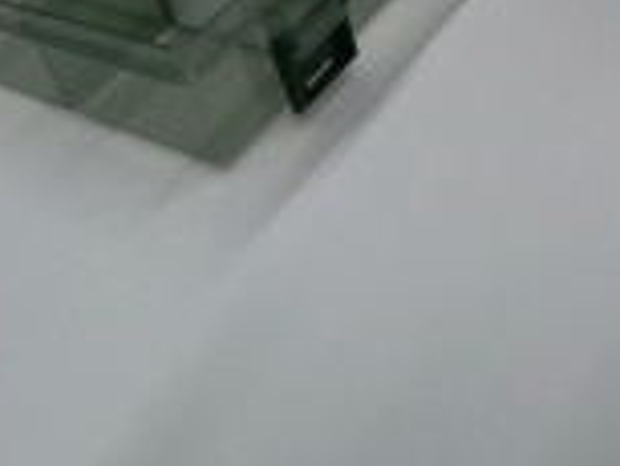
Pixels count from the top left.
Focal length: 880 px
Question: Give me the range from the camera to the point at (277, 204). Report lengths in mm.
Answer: I'd say 227 mm.

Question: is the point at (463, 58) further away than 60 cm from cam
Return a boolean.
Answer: false

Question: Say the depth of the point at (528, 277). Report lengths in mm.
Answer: That's 195 mm.

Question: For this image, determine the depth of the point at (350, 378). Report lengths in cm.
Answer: The point at (350, 378) sits about 18.7 cm away.

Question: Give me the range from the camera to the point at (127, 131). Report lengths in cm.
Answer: I'd estimate 25.6 cm.

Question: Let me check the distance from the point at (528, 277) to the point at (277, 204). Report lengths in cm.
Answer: They're about 6.7 cm apart.

